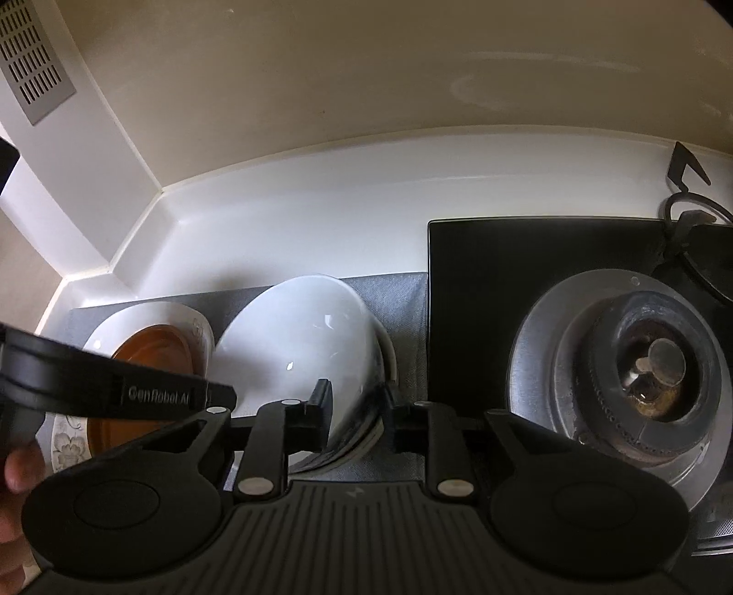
### Report the depth value at pixel (565, 188). Answer in m. Format: JSON
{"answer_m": 0.295}

### Compared with pixel (556, 294), is pixel (365, 402) closer to the camera? Format: JSON
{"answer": true}

### Pixel (500, 289) and pixel (221, 138): which one is nearer to the camera? Format: JSON
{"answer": "pixel (500, 289)"}

